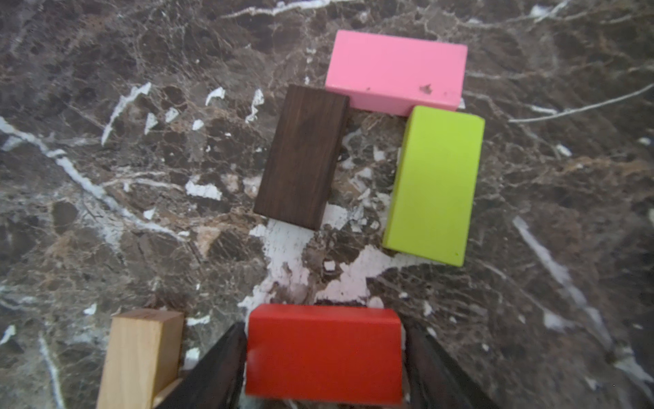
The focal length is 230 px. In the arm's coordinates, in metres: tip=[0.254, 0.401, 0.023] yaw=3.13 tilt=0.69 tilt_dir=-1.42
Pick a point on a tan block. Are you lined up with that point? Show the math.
Tan block: at (141, 357)
Going straight down, the gripper lands at: (325, 335)
Gap right in the image ~ -0.079 m
Gap up in the image ~ -0.010 m
Image right, in the arm's axes = (cos(yaw), sin(yaw)) = (cos(3.13), sin(3.13)) = (-1.000, 0.012)
Image up, in the arm's axes = (-sin(yaw), cos(yaw)) = (-0.012, -1.000)
Move = gap right * image right + gap up * image up = -0.079 * (-1.000, 0.012) + (-0.010) * (-0.012, -1.000) = (0.079, 0.009) m
Target = tip + move = (0.254, 0.401) + (0.079, 0.009) = (0.333, 0.410) m
Length of the move = sqrt(0.079**2 + 0.009**2) = 0.080 m
Lined up (within 0.02 m)? 0.080 >= 0.02, so no
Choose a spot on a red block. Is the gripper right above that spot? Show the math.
Red block: at (324, 353)
Going straight down, the gripper lands at: (325, 335)
Gap right in the image ~ 0.000 m
Gap up in the image ~ -0.004 m
Image right, in the arm's axes = (cos(yaw), sin(yaw)) = (cos(3.13), sin(3.13)) = (-1.000, 0.012)
Image up, in the arm's axes = (-sin(yaw), cos(yaw)) = (-0.012, -1.000)
Move = gap right * image right + gap up * image up = 0.000 * (-1.000, 0.012) + (-0.004) * (-0.012, -1.000) = (0.000, 0.004) m
Target = tip + move = (0.254, 0.401) + (0.000, 0.004) = (0.254, 0.405) m
Length of the move = sqrt(0.000**2 + 0.004**2) = 0.004 m
Lined up (within 0.02 m)? 0.004 < 0.02, so yes
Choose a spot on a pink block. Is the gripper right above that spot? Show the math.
Pink block: at (394, 71)
Going straight down, the gripper lands at: (325, 335)
Gap right in the image ~ 0.032 m
Gap up in the image ~ 0.107 m
Image right, in the arm's axes = (cos(yaw), sin(yaw)) = (cos(3.13), sin(3.13)) = (-1.000, 0.012)
Image up, in the arm's axes = (-sin(yaw), cos(yaw)) = (-0.012, -1.000)
Move = gap right * image right + gap up * image up = 0.032 * (-1.000, 0.012) + 0.107 * (-0.012, -1.000) = (-0.033, -0.107) m
Target = tip + move = (0.254, 0.401) + (-0.033, -0.107) = (0.221, 0.294) m
Length of the move = sqrt((-0.033)**2 + (-0.107)**2) = 0.112 m
Lined up (within 0.02 m)? 0.112 >= 0.02, so no
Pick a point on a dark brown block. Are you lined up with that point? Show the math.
Dark brown block: at (300, 157)
Going straight down, the gripper lands at: (325, 335)
Gap right in the image ~ -0.011 m
Gap up in the image ~ 0.070 m
Image right, in the arm's axes = (cos(yaw), sin(yaw)) = (cos(3.13), sin(3.13)) = (-1.000, 0.012)
Image up, in the arm's axes = (-sin(yaw), cos(yaw)) = (-0.012, -1.000)
Move = gap right * image right + gap up * image up = -0.011 * (-1.000, 0.012) + 0.070 * (-0.012, -1.000) = (0.010, -0.070) m
Target = tip + move = (0.254, 0.401) + (0.010, -0.070) = (0.264, 0.331) m
Length of the move = sqrt(0.010**2 + (-0.070)**2) = 0.071 m
Lined up (within 0.02 m)? 0.071 >= 0.02, so no
